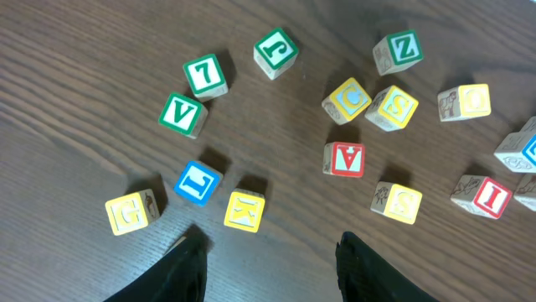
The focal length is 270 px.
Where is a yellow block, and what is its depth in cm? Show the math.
Location: (246, 201)
Edge pixels: (240, 228), (249, 192)
Size in pixels = √((249 - 240)² + (228 - 192)²) = 37 px
Actual size ≈ 3.2 cm
Depth = focal length × actual size / size in pixels = 270 × 3.2 / 37 = 23.4 cm
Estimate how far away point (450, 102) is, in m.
0.263
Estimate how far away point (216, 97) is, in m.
0.267
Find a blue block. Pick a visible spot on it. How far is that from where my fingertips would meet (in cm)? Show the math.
Where the fingertips would meet: pixel (267, 247), depth ≈ 9.5 cm
Blue block: pixel (198, 183), depth ≈ 23.3 cm
Ahead = object depth - fingertip depth = 23.3 - 9.5 = 13.8 cm
Right of the fingertips ≈ -6.1 cm
Down from the fingertips ≈ -0.6 cm
Total distance = √(ahead² + right² + down²) = √(13.8² + (-6.1)² + (-0.6)²) = 15.1 cm
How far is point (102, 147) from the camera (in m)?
0.259
